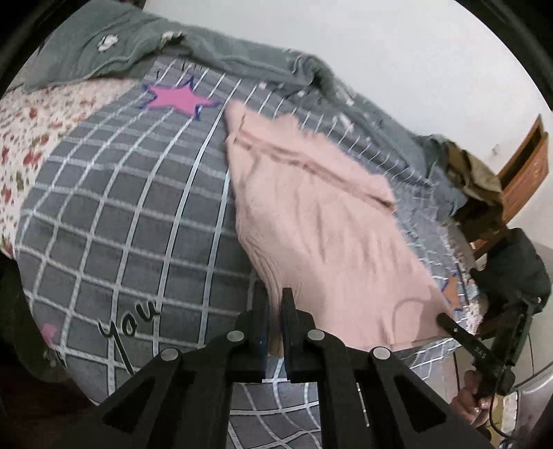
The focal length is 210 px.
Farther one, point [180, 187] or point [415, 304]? I'd go with point [415, 304].
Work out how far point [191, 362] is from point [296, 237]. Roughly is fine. About 19 cm apart.
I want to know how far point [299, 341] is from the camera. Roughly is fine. Approximately 8 cm.
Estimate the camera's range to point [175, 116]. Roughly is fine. It's about 28 cm away.
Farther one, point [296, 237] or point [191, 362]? Point [296, 237], it's more distant.
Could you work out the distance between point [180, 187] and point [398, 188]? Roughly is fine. 68 cm or so.
